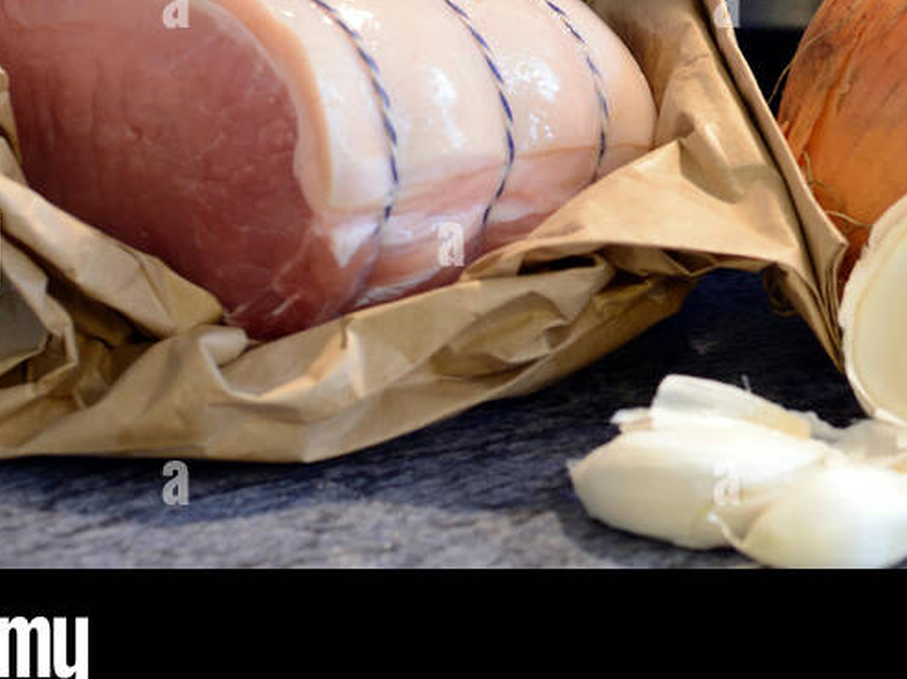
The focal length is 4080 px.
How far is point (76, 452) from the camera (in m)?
0.636
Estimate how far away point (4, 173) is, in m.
0.641
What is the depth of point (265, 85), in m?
0.638
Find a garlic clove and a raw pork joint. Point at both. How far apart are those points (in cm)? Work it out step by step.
Garlic clove: pixel (691, 478), depth ≈ 61.5 cm
Raw pork joint: pixel (287, 81), depth ≈ 63.7 cm
Difference across the image ≈ 8.7 cm
Depth difference = 63.7 - 61.5 = 2.2 cm
Distance = √(difference across the image² + depth difference²) = √(8.7² + 2.2²) = 9.0 cm
